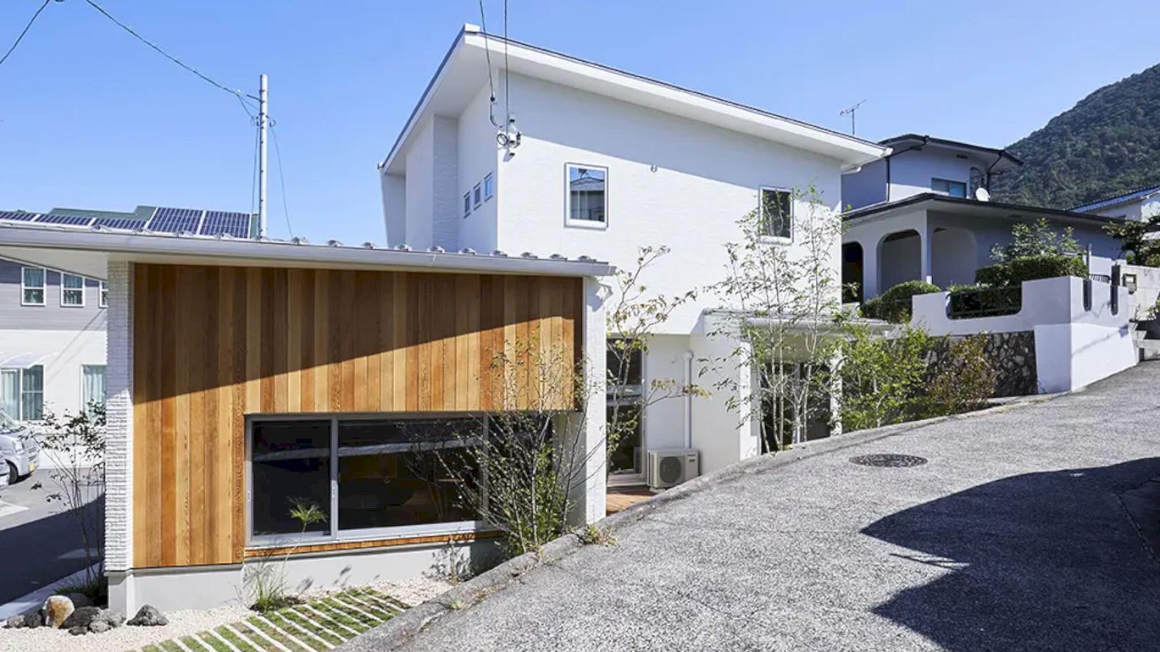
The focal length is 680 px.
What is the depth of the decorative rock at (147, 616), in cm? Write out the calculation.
Edges: (127, 621), (168, 621)
True size ≈ 37.8 cm
Size in pixels = 168 − 127 = 41 px
Distance = focal length × true size / size in pixels = 680 × 37.8 / 41 = 626.9 cm
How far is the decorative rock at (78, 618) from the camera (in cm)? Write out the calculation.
Edges: (60, 628), (100, 611)
True size ≈ 38.7 cm
Size in pixels = √((100 − 60)² + (628 − 611)²) = 43 px
Distance = focal length × true size / size in pixels = 680 × 38.7 / 43 = 612.0 cm
